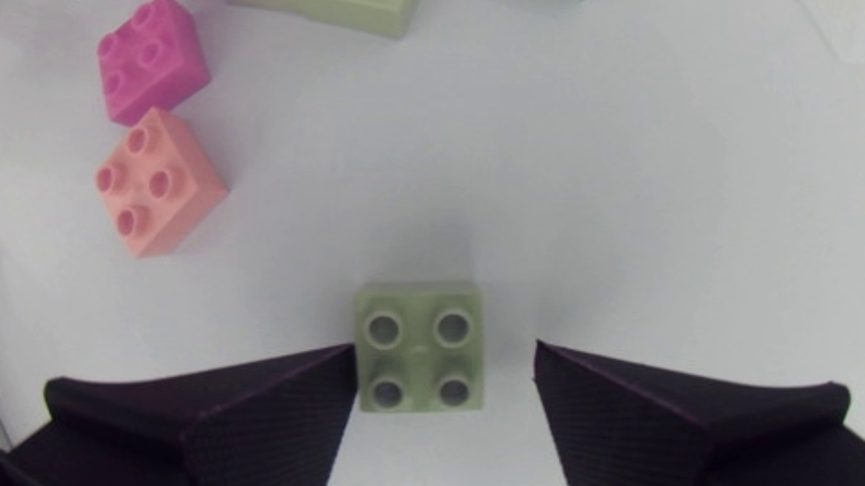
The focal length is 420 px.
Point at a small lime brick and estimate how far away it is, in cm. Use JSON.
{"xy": [419, 348], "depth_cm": 9.9}
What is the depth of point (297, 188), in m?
0.111
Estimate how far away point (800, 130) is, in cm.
12.2
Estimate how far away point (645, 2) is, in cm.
11.5
